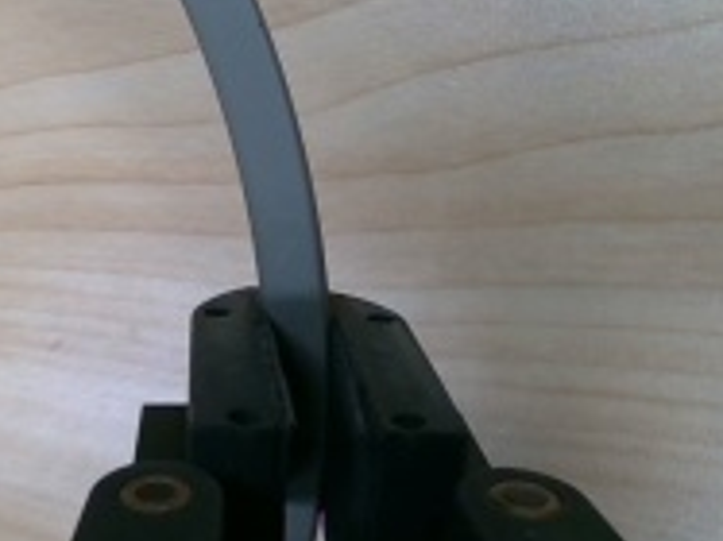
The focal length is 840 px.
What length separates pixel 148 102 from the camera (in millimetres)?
164

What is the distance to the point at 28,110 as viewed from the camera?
6.70 inches

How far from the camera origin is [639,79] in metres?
0.146

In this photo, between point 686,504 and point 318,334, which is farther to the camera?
point 686,504

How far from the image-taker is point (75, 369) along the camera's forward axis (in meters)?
0.174

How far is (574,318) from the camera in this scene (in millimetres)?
152

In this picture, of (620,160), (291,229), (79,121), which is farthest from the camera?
(79,121)

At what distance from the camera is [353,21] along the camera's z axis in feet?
0.506

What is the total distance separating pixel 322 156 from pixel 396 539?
0.095 m

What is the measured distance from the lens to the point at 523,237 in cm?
15.2

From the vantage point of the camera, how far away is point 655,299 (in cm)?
14.9

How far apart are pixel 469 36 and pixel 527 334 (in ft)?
0.172

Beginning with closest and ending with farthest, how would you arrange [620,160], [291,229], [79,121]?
[291,229] < [620,160] < [79,121]

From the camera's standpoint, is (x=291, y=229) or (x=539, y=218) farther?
(x=539, y=218)

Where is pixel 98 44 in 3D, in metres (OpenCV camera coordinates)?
(-0.053, -0.046, 0.165)

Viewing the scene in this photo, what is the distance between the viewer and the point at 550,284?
0.152 meters

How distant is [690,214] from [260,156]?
0.277 ft

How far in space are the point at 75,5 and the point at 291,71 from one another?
4.8 centimetres

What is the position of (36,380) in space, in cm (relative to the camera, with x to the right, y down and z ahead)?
(-7.2, 2.4, 17.7)

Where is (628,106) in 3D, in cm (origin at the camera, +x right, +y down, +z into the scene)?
(4.2, -2.6, 14.7)

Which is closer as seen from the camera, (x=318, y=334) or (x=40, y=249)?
(x=318, y=334)

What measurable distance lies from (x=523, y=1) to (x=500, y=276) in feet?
0.151

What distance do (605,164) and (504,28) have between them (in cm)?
2.8
